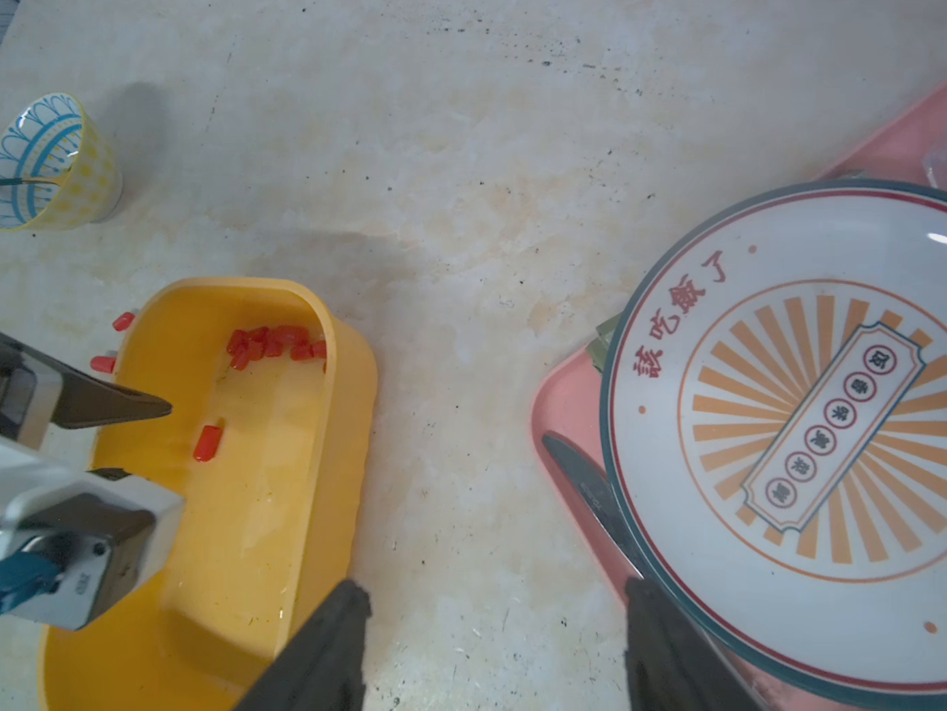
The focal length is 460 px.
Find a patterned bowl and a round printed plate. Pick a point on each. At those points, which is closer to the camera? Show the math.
Patterned bowl: at (50, 143), depth: about 41.5 cm
Round printed plate: at (882, 391), depth: about 20.6 cm
Compare the depths: 20.6 < 41.5
Answer: round printed plate
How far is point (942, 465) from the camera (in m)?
0.195
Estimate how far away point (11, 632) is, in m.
0.355
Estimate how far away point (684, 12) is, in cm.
30.2
